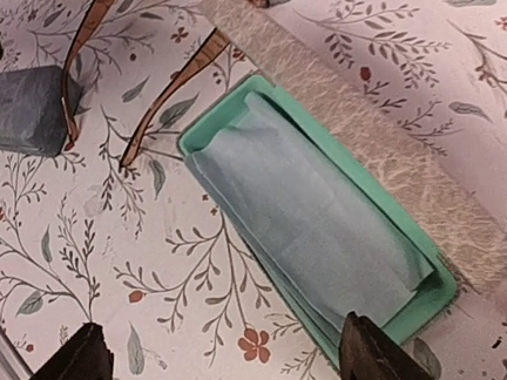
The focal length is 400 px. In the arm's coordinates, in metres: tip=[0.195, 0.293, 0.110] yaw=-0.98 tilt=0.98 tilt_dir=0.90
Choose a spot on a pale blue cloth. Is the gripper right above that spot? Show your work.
Pale blue cloth: pixel (310, 226)
Where the gripper would land: (303, 330)
Error right in the image ≈ 0.005 m
Error up in the image ≈ 0.049 m
Image right, in the arm's axes = (cos(yaw), sin(yaw)) = (cos(-0.98), sin(-0.98)) = (0.557, -0.830)
Image up, in the arm's axes = (-sin(yaw), cos(yaw)) = (0.830, 0.557)
Move = error right × image right + error up × image up = 0.005 × (0.557, -0.830) + 0.049 × (0.830, 0.557) = (0.043, 0.023) m
Goal = tip + move = (0.195, 0.293) + (0.043, 0.023) = (0.238, 0.316) m
Distance to move = √(0.043² + 0.023²) = 0.049 m
Lined up (within 0.02 m)? 0.049 ≥ 0.02, so no
